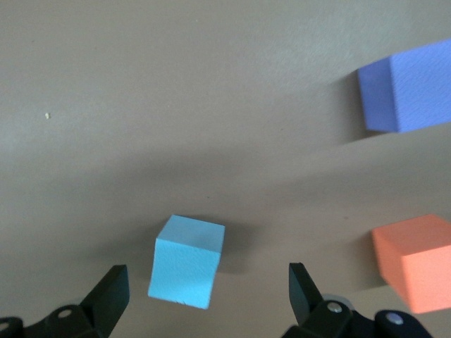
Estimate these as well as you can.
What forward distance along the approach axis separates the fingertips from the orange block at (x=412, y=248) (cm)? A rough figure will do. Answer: 8 cm
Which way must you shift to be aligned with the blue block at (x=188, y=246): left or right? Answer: left
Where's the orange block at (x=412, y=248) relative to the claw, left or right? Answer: right
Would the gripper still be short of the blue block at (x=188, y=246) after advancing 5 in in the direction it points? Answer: no
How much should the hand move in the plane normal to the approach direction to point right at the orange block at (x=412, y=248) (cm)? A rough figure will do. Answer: right by 18 cm, then down by 2 cm
